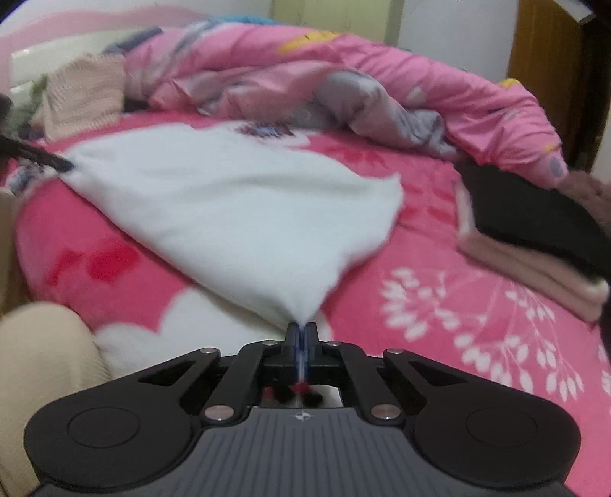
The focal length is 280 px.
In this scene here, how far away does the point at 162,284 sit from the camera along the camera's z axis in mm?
198

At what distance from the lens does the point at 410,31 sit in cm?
173.5

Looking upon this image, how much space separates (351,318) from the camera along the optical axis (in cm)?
19.5

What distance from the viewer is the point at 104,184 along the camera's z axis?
0.24 m

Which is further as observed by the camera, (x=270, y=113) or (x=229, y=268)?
(x=270, y=113)

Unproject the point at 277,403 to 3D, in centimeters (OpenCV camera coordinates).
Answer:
(-1.3, 7.1, 13.2)

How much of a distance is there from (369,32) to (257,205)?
2.28m

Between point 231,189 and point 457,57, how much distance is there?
255.7 centimetres

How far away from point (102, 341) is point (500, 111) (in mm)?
783

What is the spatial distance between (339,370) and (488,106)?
2.279 feet

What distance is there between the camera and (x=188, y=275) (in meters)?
0.20

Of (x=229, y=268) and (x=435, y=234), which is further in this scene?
(x=435, y=234)

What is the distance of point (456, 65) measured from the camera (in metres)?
1.70

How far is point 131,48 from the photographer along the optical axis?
60.1cm

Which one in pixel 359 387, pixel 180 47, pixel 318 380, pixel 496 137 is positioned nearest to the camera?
pixel 359 387

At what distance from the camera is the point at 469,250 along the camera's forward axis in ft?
0.86

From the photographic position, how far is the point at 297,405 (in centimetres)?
13.1

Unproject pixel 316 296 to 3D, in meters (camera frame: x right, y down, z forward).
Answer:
(0.008, 0.019, 0.161)

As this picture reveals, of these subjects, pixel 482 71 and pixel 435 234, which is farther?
pixel 482 71

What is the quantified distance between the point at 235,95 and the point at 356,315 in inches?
24.93

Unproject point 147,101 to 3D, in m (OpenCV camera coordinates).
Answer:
(-0.467, -0.483, 0.663)

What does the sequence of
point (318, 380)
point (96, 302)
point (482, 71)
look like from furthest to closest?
point (482, 71) → point (96, 302) → point (318, 380)

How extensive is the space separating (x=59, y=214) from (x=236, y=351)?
300 mm
